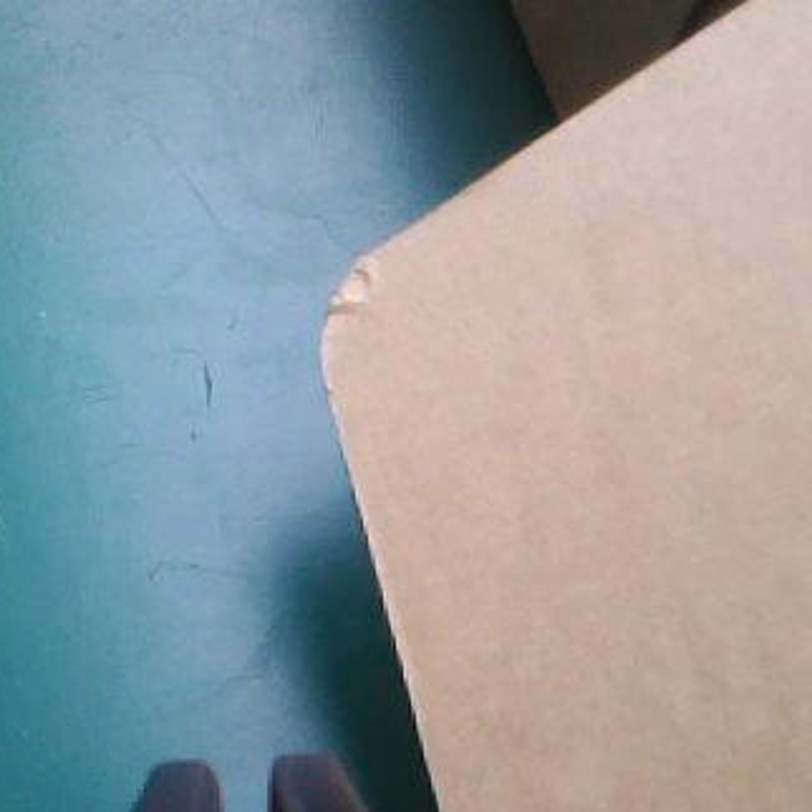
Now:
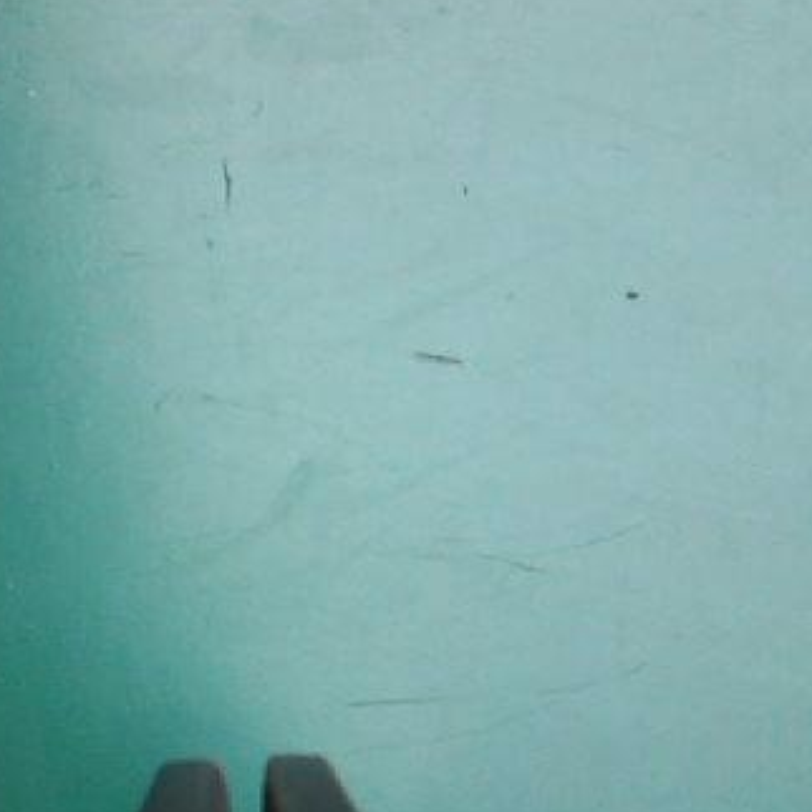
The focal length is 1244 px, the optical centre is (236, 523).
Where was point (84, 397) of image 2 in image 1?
[86, 569]
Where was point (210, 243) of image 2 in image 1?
[194, 435]
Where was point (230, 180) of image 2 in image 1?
[211, 382]
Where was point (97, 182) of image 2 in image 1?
[96, 386]
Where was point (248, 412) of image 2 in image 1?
[229, 580]
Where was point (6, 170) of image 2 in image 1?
[19, 377]
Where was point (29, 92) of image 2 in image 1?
[38, 312]
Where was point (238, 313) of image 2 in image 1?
[219, 495]
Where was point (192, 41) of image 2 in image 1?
[177, 268]
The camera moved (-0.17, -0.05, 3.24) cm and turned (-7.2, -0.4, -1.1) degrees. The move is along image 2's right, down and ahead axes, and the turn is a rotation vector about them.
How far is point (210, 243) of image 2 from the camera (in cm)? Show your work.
Match in image 1: (194, 435)
Lens distortion: small
Corrected for the turn = (194, 435) rotated by (7.2, 0.4, 1.1) degrees = (205, 275)
Shift in y = 275 - 243 = 32 px
Pixels from centre = 275 - 523 = -248 px
Depth = (focal length · move down - pixels from centre · move ahead) / shift = (1244 · (-0.05) - (-248) · 3.24) / 32 = (-62.2 - (-803.52)) / 32 = 741.32 / 32 = 23.2 cm
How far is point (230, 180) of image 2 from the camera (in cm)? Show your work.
Match in image 1: (211, 382)
Lens distortion: small
Corrected for the turn = (211, 382) rotated by (7.2, 0.4, 1.1) degrees = (224, 220)
Shift in y = 220 - 180 = 40 px
Pixels from centre = 220 - 523 = -303 px
Depth = (focal length · move down - pixels from centre · move ahead) / shift = (1244 · (-0.05) - (-303) · 3.24) / 40 = (-62.2 - (-981.72)) / 40 = 919.52 / 40 = 23.0 cm
